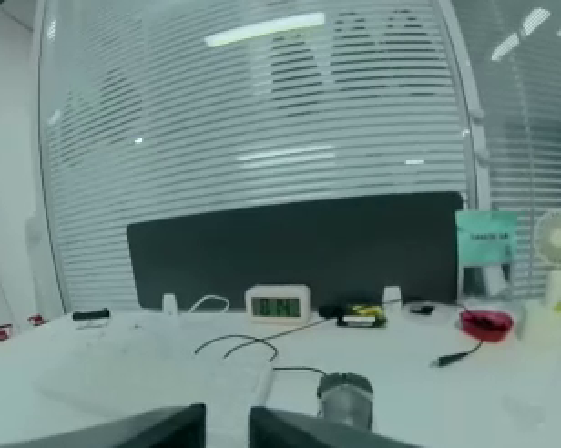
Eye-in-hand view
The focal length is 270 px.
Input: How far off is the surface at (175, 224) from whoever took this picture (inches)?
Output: 25.1 inches from the camera.
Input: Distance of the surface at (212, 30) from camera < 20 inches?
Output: no
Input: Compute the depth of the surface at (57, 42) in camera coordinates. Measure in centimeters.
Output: Looks like 75.0 centimeters.
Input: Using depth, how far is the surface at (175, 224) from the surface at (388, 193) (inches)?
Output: That's roughly 19.2 inches.
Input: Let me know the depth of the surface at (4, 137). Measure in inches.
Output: Somewhere near 52.7 inches.
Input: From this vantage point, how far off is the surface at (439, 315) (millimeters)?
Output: Roughly 519 millimeters.
